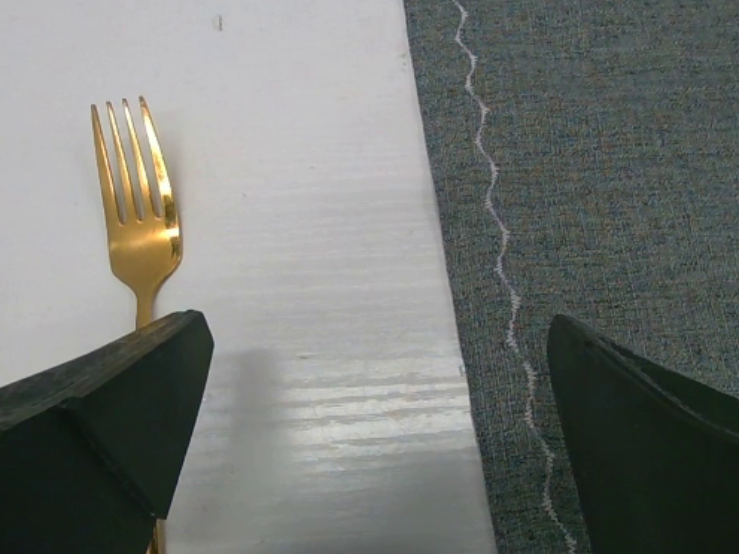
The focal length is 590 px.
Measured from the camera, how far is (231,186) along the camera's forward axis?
201 mm

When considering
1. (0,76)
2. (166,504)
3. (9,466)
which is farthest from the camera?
(0,76)

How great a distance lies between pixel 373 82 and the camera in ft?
0.689

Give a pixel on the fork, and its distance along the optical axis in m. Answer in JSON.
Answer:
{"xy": [139, 201], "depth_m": 0.197}

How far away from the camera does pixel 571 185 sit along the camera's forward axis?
19.2cm

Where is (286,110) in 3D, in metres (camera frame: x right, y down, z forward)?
(-0.030, -0.060, 0.209)

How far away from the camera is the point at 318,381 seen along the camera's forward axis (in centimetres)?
17.8

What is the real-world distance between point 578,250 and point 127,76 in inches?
6.88

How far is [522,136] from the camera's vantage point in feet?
0.651

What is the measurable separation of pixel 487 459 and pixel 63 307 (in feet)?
0.465

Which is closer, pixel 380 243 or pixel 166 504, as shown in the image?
pixel 166 504

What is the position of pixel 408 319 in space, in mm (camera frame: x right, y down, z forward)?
(12, 13, 182)

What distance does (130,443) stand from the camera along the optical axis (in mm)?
111

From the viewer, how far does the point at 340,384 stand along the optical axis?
0.583 ft

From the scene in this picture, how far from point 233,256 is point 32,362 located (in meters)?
0.070

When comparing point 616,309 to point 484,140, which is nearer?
point 616,309

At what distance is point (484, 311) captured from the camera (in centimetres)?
18.1

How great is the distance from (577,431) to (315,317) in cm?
8.8
